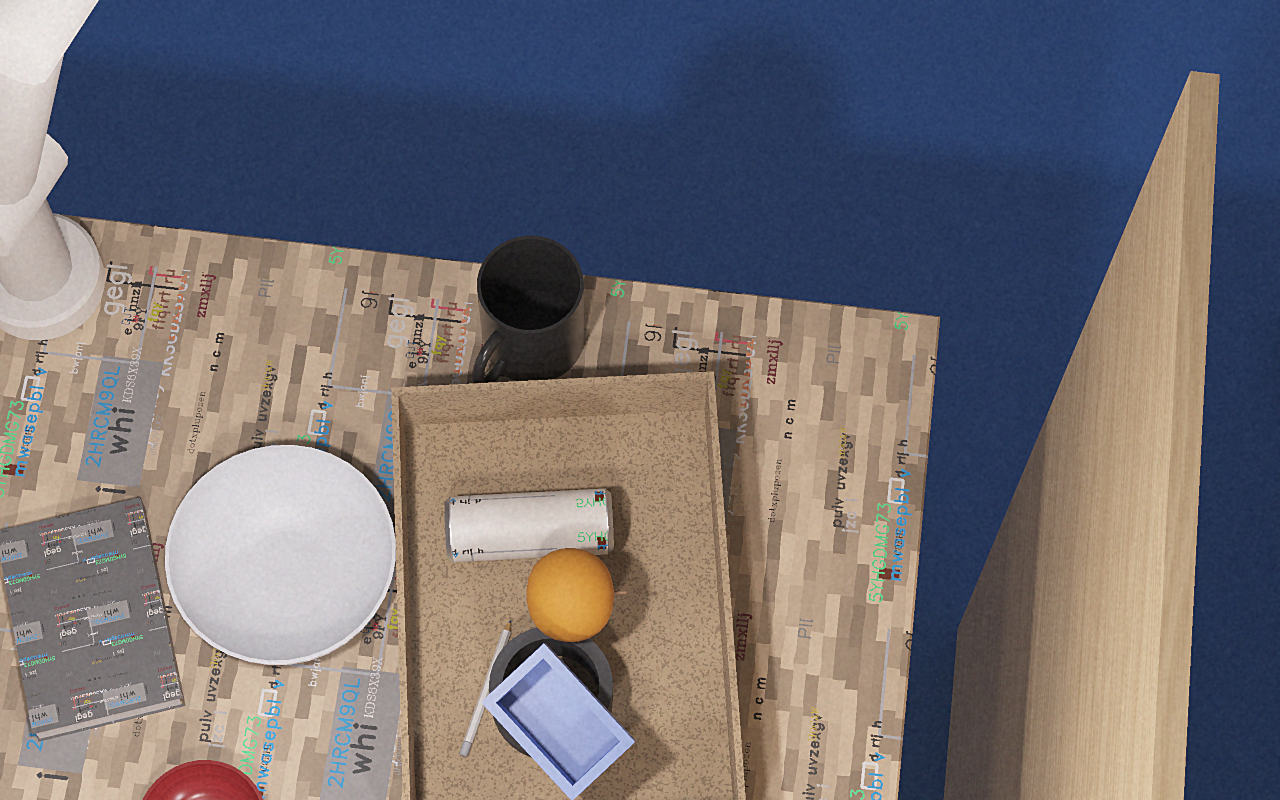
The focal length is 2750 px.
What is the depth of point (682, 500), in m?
2.25
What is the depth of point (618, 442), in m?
2.27
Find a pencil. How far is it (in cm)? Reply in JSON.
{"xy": [483, 695], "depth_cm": 218.1}
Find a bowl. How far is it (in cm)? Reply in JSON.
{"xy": [280, 554], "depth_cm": 222.8}
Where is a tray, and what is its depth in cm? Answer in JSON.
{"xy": [558, 721], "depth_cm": 212.3}
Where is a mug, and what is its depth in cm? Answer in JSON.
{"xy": [529, 301], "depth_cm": 231.2}
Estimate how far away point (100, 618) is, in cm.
218.5
